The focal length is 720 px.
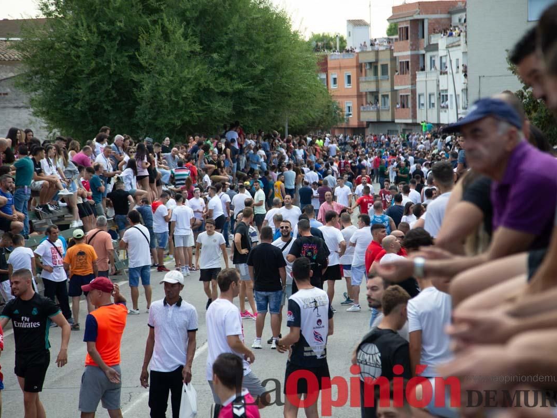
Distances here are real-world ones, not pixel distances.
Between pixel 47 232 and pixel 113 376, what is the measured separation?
5.93m

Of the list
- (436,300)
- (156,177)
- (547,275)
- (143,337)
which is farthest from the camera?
(156,177)

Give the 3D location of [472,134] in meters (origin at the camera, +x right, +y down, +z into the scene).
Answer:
(0.81, -0.31, 3.00)

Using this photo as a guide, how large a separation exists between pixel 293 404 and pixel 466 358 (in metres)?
6.46

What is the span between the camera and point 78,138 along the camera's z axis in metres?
32.8

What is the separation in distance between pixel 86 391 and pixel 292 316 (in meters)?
2.52

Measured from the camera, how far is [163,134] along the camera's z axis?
3126cm

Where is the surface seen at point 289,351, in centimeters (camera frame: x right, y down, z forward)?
(13, 167, 848)

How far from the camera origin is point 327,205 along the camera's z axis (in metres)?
19.2

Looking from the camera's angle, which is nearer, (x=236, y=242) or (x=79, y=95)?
(x=236, y=242)

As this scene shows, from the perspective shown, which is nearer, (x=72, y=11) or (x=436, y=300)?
(x=436, y=300)

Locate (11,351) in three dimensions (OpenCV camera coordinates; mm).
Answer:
(-4601, 2463, 12518)

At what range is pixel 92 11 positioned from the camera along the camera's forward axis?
102 feet

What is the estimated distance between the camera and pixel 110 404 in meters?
8.49

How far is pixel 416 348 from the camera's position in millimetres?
5910

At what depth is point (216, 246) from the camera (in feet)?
47.5

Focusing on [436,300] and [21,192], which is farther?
[21,192]

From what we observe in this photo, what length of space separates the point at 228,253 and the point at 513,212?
19257mm

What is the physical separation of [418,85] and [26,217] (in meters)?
60.5

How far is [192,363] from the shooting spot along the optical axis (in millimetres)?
11202

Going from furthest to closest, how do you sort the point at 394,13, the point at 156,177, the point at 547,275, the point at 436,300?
the point at 394,13
the point at 156,177
the point at 436,300
the point at 547,275

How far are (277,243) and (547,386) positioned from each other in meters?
11.0

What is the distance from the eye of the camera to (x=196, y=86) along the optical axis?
3055 cm
